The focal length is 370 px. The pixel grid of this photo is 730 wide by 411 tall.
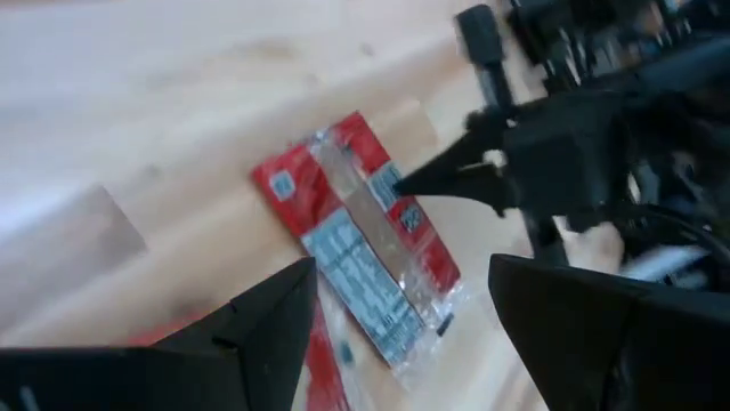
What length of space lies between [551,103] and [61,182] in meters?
0.26

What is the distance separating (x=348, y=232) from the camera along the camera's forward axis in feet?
0.89

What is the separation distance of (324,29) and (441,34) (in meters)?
0.19

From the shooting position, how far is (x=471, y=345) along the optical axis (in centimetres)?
33.8

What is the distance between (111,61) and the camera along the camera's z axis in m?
0.20

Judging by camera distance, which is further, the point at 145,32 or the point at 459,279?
the point at 459,279

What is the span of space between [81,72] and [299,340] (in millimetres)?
196

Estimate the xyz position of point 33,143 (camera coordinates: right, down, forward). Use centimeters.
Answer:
(-15.7, -3.1, 17.1)

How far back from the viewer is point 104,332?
6.73 inches

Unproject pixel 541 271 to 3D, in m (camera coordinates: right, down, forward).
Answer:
(0.039, 0.014, 0.082)

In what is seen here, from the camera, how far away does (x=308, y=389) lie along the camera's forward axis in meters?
0.22

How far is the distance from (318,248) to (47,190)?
0.15 meters

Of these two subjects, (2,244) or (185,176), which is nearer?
(2,244)

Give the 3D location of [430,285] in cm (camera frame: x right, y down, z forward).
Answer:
(5.4, 6.6, 32.0)

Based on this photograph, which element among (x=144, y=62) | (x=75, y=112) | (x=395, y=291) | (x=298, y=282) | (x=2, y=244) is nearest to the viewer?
(x=298, y=282)

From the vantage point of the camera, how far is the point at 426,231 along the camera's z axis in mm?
328

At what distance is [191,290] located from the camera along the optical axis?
0.653ft

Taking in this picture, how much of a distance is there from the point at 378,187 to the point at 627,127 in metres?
0.17

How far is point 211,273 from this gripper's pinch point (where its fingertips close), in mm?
141

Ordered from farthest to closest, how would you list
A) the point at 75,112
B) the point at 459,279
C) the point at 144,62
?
the point at 459,279 > the point at 144,62 > the point at 75,112

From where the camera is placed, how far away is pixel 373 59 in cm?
34.6

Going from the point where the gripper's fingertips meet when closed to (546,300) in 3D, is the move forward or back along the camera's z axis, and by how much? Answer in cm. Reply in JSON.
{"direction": "back", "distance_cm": 3.5}

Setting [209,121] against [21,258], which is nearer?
[21,258]

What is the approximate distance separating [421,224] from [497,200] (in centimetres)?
8.8

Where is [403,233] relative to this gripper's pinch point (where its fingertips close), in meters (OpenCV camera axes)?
(0.019, 0.001, 0.199)

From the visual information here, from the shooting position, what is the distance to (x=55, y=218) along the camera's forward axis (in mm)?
170

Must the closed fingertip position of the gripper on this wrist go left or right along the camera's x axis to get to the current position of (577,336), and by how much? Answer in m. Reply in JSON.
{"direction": "right", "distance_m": 0.027}
